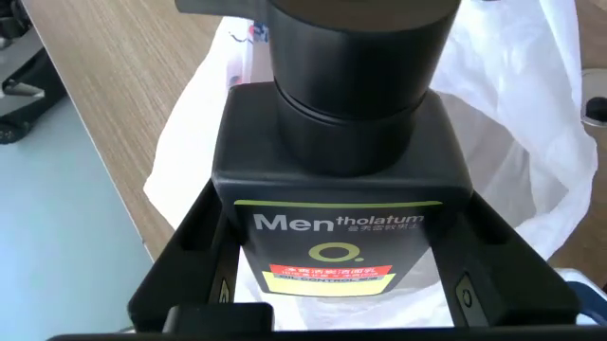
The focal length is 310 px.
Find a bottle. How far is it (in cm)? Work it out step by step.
Pixel: (340, 176)
Endpoints: (215, 152), (453, 135)
Size in pixels = sqrt((453 - 215)^2 + (152 - 135)^2) = 239 px
Physical size ≈ 6.6 cm
Distance from the camera = focal length * physical size / size in pixels = 310 * 6.6 / 239 = 8.6 cm
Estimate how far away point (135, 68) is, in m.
0.36
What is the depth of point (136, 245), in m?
1.03
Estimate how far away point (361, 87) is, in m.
0.06
